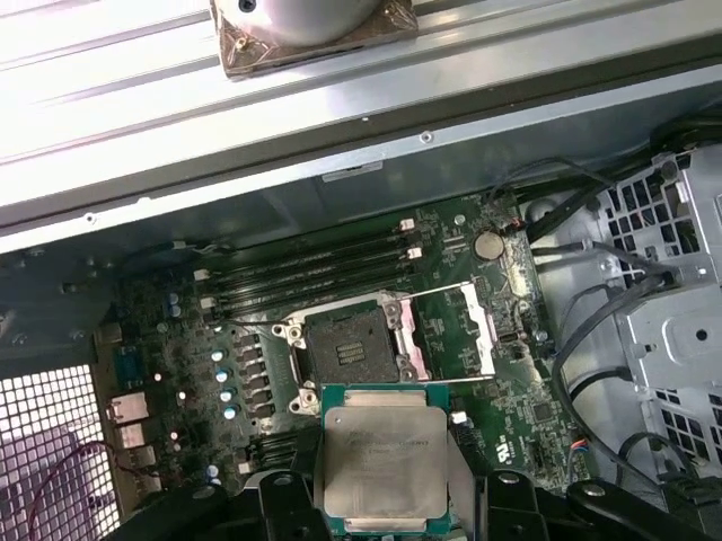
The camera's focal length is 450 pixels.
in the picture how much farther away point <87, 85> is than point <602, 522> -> approximately 262 mm
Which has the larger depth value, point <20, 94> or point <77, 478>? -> point <20, 94>
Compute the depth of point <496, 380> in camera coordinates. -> approximately 316 mm
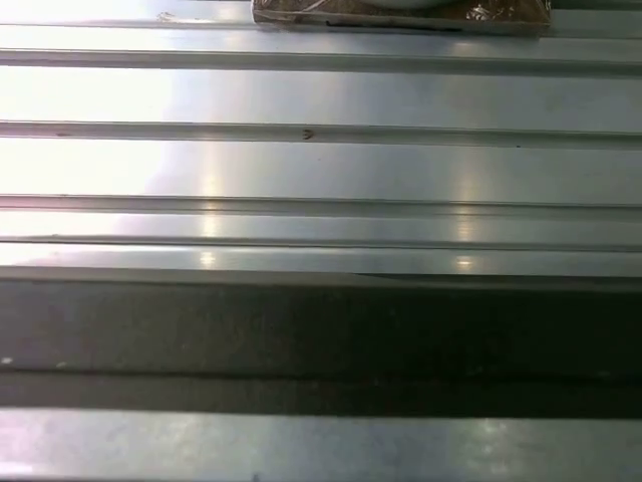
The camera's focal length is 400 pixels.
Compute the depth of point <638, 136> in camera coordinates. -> approximately 217 mm
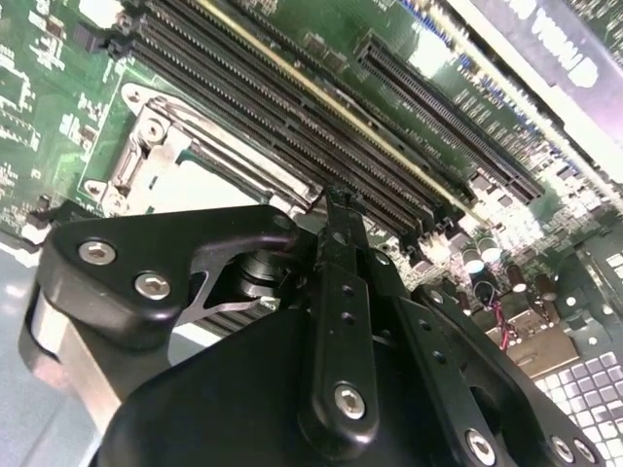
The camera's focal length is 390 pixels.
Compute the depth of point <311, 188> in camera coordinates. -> approximately 166 mm
